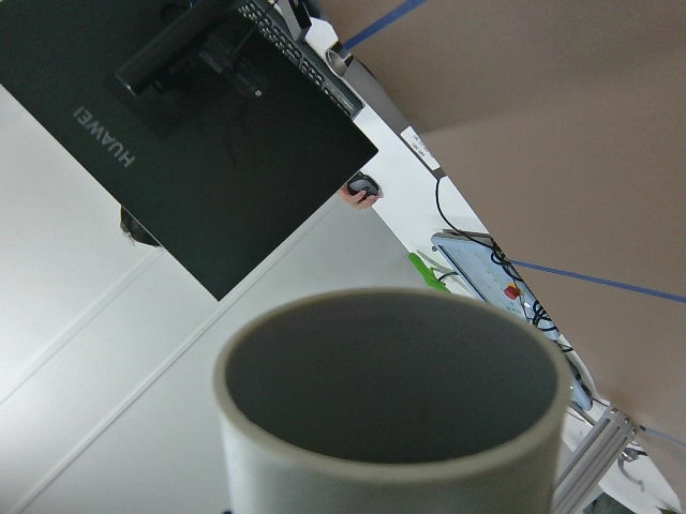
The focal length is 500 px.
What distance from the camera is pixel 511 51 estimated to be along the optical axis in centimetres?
44.0

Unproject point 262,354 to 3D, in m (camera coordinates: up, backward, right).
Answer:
(-0.028, -0.140, -0.023)

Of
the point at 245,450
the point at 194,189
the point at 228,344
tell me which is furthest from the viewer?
the point at 194,189

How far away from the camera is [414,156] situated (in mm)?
973

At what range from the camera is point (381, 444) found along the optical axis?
0.523 ft

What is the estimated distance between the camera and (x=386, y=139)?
1.008 metres

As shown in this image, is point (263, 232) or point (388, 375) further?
point (263, 232)

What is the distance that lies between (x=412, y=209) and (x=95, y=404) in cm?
190.9

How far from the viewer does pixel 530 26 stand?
0.404 metres

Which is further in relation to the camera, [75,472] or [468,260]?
[75,472]

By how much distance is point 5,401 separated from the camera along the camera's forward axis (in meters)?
2.191

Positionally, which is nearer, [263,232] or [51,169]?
[263,232]

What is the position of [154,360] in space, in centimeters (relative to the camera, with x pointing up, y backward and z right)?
(-50.9, -239.8, -91.6)

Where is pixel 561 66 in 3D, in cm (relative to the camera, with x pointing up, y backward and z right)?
(15.7, -41.1, 18.0)

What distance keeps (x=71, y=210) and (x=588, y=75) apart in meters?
2.345

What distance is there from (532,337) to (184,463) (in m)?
2.670

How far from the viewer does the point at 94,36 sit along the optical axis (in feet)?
2.286

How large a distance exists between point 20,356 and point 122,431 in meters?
0.569

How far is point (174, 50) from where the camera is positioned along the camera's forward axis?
2.049ft

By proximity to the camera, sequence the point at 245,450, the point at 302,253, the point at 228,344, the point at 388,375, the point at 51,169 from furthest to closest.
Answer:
the point at 302,253 → the point at 51,169 → the point at 388,375 → the point at 228,344 → the point at 245,450

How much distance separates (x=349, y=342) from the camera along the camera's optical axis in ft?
0.507

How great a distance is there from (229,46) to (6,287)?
80.00 inches

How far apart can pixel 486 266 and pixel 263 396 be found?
37.72 inches
